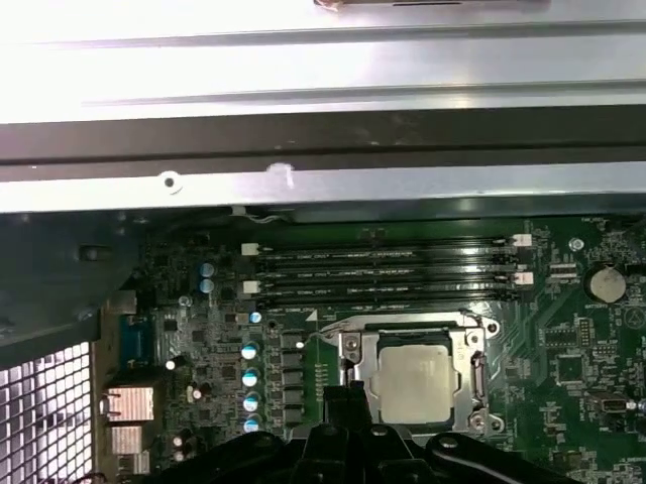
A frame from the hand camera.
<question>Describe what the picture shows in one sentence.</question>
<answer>A black gripper reaches over a green motherboard inside a metal computer case, with a silver processor in its socket beside a row of memory slots.</answer>
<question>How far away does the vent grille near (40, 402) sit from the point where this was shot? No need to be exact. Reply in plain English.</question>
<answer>Maybe 16 cm.</answer>
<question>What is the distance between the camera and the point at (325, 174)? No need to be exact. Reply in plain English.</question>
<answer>About 8 cm from the camera.</answer>
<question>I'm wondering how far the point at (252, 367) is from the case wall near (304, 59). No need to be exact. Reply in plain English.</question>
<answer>Somewhere around 19 cm.</answer>
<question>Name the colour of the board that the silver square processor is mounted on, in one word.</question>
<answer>Green</answer>
